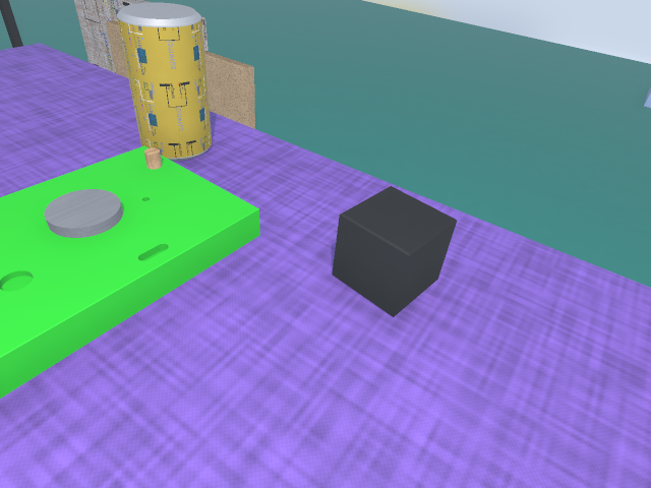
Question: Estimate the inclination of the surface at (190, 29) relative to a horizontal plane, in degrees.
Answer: 89°.

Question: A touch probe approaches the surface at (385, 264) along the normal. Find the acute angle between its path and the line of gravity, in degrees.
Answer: 90°.

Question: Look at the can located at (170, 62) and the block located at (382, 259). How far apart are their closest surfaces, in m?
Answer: 0.20 metres.

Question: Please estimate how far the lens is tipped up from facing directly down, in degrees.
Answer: 51°.

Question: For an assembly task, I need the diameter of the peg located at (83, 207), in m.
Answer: 0.05 metres.

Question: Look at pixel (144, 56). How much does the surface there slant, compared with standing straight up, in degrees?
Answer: 0°.

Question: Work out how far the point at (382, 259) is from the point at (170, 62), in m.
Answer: 0.24 metres.

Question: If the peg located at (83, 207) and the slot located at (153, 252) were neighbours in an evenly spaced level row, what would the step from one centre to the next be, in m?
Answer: 0.06 metres.

